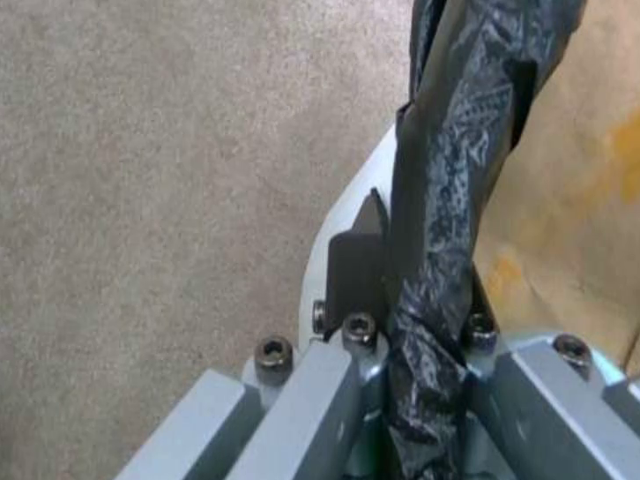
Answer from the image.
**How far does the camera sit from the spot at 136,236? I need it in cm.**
39.4cm

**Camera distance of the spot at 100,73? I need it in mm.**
412mm

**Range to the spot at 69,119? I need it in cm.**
39.4cm

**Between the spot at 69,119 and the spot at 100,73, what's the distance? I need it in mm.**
44mm

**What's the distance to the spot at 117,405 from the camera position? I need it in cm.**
36.2cm

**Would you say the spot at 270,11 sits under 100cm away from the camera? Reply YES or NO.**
YES

